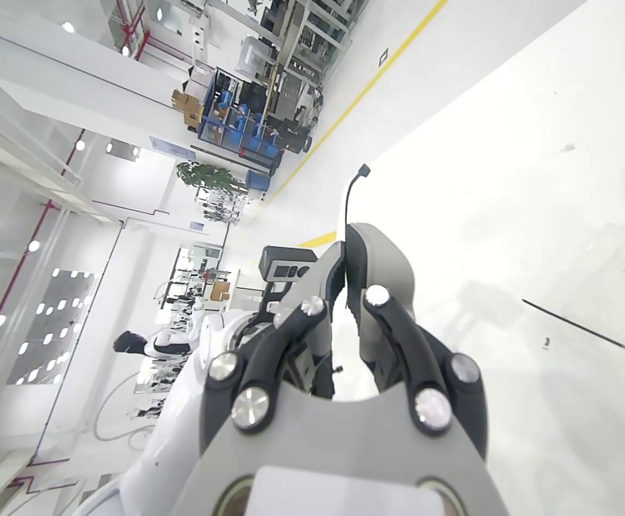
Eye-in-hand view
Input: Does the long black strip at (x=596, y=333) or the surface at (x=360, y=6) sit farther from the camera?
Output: surface at (x=360, y=6)
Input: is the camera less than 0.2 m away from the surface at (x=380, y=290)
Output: yes
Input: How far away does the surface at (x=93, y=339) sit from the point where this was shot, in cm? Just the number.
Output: 582.2
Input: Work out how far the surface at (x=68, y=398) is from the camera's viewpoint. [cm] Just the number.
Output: 573.2
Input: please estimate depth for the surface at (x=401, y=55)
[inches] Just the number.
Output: 71.5
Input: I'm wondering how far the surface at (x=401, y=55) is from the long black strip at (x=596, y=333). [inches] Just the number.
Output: 97.5
